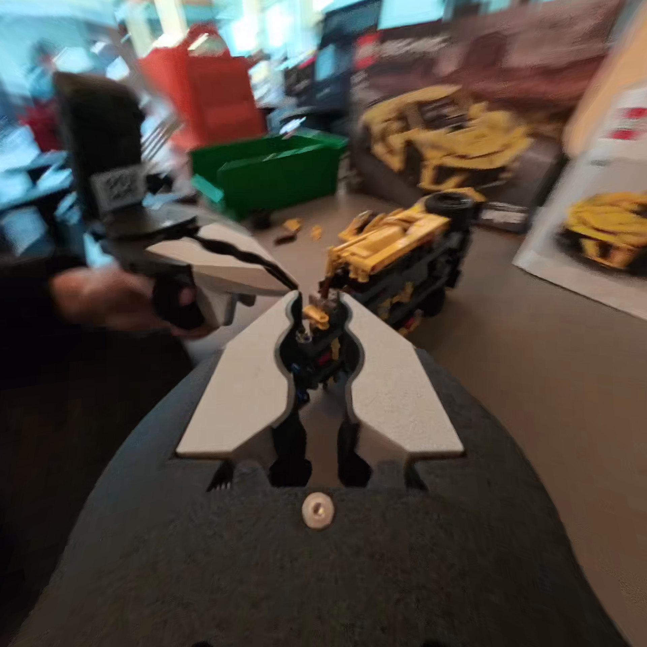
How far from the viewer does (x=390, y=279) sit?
0.214 meters

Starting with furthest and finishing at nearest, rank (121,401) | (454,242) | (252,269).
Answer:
(454,242), (121,401), (252,269)

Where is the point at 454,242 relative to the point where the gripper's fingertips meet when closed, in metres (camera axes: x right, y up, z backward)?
(0.131, 0.065, -0.118)

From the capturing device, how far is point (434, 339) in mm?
291

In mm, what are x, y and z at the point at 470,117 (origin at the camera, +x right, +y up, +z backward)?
(228, 319, -420)

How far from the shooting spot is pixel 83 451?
0.200 metres

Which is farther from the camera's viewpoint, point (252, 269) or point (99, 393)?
point (99, 393)

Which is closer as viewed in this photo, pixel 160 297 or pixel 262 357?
pixel 262 357

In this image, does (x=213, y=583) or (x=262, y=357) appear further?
(x=262, y=357)

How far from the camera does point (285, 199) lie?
0.579 meters

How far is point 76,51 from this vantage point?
347.7 cm

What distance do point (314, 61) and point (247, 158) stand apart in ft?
3.181

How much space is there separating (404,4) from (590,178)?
3.894m

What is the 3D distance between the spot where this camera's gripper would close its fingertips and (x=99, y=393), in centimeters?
22.6

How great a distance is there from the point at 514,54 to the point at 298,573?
56.8cm

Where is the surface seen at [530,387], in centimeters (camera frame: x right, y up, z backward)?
(18.6, -5.7, -24.4)

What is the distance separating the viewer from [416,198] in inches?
21.21

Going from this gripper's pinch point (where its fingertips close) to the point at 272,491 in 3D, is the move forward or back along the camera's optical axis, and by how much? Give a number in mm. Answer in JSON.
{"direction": "back", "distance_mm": 100}

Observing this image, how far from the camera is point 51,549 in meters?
0.198

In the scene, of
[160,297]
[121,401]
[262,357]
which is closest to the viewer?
[262,357]

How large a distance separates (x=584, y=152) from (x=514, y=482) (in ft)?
1.343

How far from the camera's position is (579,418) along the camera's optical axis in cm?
22.0

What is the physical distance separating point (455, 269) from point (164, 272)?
0.947 feet

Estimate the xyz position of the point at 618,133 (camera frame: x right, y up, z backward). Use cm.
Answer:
(29.9, 19.3, -27.5)

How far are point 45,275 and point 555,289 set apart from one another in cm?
56.9

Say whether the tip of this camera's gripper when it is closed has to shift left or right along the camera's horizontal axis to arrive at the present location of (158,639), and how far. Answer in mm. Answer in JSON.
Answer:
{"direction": "left", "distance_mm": 21}

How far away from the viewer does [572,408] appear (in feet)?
0.743
